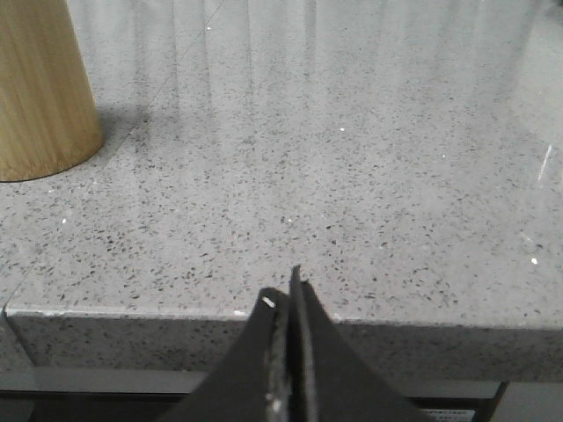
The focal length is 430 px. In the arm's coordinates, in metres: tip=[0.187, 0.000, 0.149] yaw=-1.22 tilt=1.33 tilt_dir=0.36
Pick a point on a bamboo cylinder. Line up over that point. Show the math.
Bamboo cylinder: at (40, 89)
Where the gripper would land: (296, 410)
Error right in the picture ≈ -0.131 m
Error up in the picture ≈ 0.149 m
Picture right, in the arm's axes = (cos(yaw), sin(yaw)) = (cos(-1.22), sin(-1.22)) = (0.344, -0.939)
Picture up, in the arm's axes = (-sin(yaw), cos(yaw)) = (0.939, 0.344)
Move = error right × picture right + error up × picture up = -0.131 × (0.344, -0.939) + 0.149 × (0.939, 0.344) = (0.095, 0.174) m
Target = tip + move = (0.187, 0.000) + (0.095, 0.174) = (0.282, 0.174) m
Distance to move = √(0.095² + 0.174²) = 0.198 m
Lined up before moving (within 0.02 m)? 0.198 ≥ 0.02, so no
